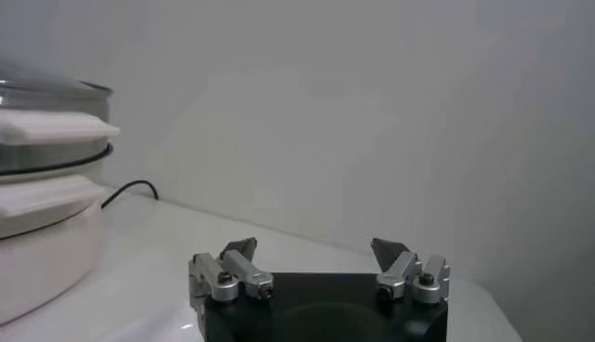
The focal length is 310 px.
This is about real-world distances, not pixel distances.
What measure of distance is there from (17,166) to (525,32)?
24.42 inches

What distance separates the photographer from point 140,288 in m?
0.360

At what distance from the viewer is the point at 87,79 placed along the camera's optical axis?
2.091 feet

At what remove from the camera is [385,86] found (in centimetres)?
49.7

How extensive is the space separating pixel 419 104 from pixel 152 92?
49.5 cm

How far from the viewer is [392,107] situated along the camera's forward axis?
1.642 ft

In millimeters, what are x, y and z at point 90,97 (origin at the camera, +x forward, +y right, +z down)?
(302, -208, -76)

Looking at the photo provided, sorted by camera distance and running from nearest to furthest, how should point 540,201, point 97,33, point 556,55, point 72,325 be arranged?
1. point 72,325
2. point 556,55
3. point 540,201
4. point 97,33

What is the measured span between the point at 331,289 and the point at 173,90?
0.554 m

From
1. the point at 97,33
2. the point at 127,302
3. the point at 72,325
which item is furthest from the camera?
the point at 97,33

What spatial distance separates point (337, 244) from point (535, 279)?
0.330 metres

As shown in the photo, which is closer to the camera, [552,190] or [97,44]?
[552,190]

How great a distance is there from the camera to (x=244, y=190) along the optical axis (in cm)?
59.0

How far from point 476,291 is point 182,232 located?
501mm

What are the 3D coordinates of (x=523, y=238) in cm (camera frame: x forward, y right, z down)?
(49.6, 36.2, 10.4)

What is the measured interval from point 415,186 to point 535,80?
0.230m

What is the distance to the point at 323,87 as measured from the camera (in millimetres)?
519

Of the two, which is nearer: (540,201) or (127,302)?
(127,302)

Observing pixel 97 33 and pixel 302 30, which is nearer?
pixel 302 30

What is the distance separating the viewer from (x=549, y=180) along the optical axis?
18.58 inches

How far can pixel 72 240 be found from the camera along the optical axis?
0.321m

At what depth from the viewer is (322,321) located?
0.126 metres

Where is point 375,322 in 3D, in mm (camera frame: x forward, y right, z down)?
(127, 31, 61)
